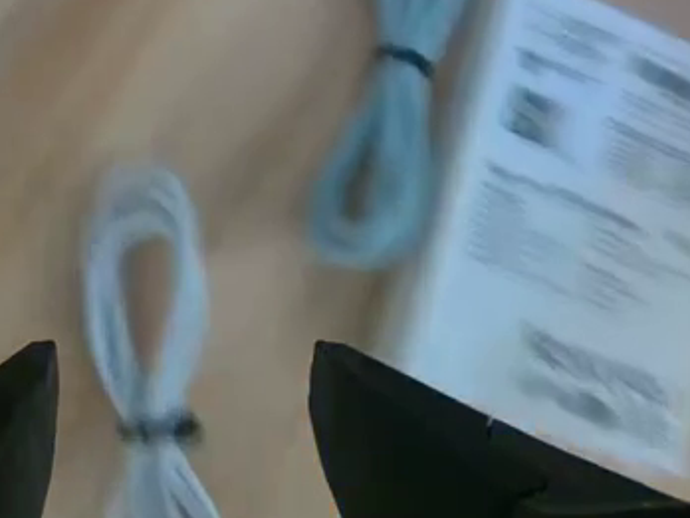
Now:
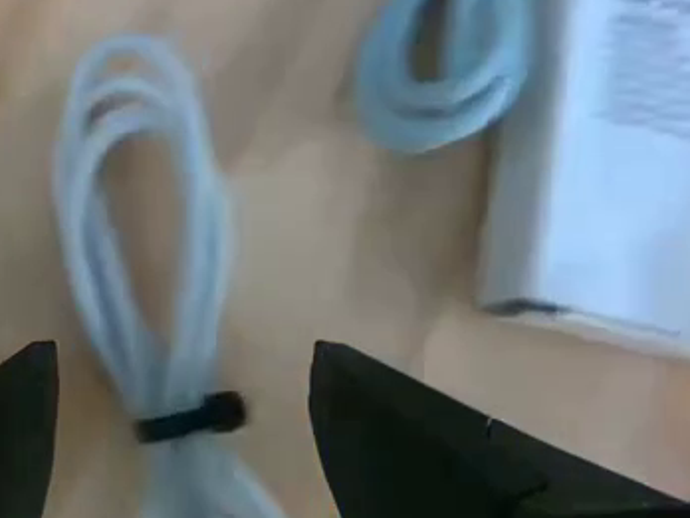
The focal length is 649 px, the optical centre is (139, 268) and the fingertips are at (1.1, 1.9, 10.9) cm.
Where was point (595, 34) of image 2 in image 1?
[470, 198]
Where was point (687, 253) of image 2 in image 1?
[511, 355]
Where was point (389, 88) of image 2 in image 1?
[326, 221]
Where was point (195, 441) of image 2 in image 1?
[162, 444]
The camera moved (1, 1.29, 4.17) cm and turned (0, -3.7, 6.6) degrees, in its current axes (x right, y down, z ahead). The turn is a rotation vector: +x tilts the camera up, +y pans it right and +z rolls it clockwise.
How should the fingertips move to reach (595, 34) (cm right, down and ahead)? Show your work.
Match in image 1: (470, 198)
Lens distortion: small
Without the rotation = (470, 198) rotated by (0, 3.7, -6.6) degrees = (514, 154)
Disparity in y = 154 - 34 = 120 px
Pixels from centre = 154 - 268 = -114 px
Depth = (focal length * move down - pixels from centre * move ahead) / disparity = (649 * 1.29 - (-114) * 4.17) / 120 = (837.21 - (-475.38)) / 120 = 1312.59 / 120 = 10.9 cm
Right of the camera ≈ 7.8 cm
Down from the camera ≈ -4.0 cm
From the fingertips = (right, down, depth) - fingertips = (7.8, -4.0, 10.9) - (1.1, 1.9, 10.9) = (6.7, -5.9, 0.0) cm
If I closed now, would that point be between the fingertips? no
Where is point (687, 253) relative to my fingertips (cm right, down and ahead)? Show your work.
Match in image 1: (511, 355)
Lens distortion: small
Without the rotation = (511, 355) rotated by (0, 3.7, -6.6) degrees = (577, 311)
Disparity in x = 577 - 687 = -110 px
Pixels from centre = 577 - 139 = 438 px
Depth = (focal length * move right - pixels from centre * move ahead) / disparity = (649 * 1 - 438 * 4.17) / (-110) = (649 - 1826.46) / (-110) = -1177.46 / (-110) = 10.7 cm
Right of the camera ≈ 9.2 cm
Down from the camera ≈ -0.3 cm
From the fingertips = (right, down, depth) - fingertips = (9.2, -0.3, 10.7) - (1.1, 1.9, 10.9) = (8.1, -2.2, -0.2) cm
If I closed now, would that point be between the fingertips? no
